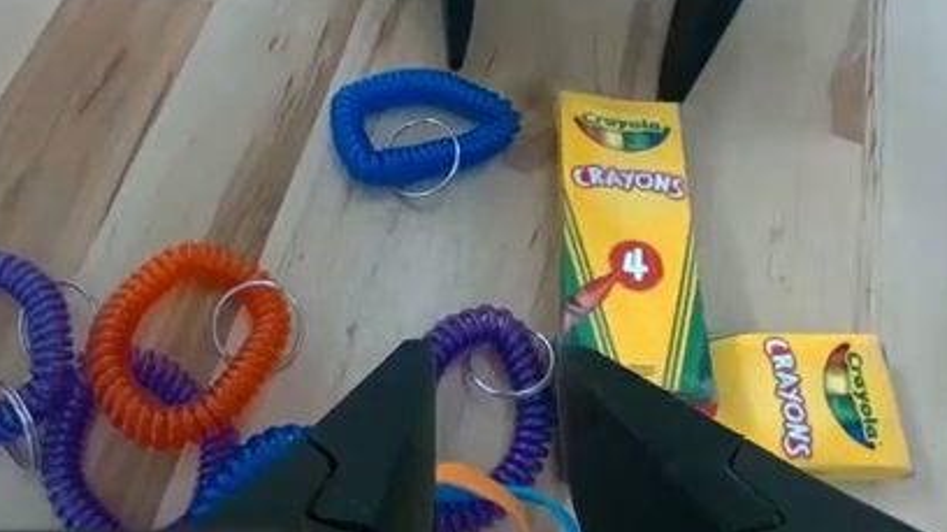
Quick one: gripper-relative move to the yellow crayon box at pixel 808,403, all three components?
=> right 9.4 cm, down 5.3 cm, forward 8.2 cm
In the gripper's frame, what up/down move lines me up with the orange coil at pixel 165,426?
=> down 4.0 cm
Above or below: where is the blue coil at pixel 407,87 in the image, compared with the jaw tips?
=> above
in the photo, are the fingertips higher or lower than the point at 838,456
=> higher
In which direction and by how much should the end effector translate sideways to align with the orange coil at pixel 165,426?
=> left 7.0 cm
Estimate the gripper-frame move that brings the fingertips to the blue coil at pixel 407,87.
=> left 1.6 cm, up 2.5 cm, forward 13.7 cm
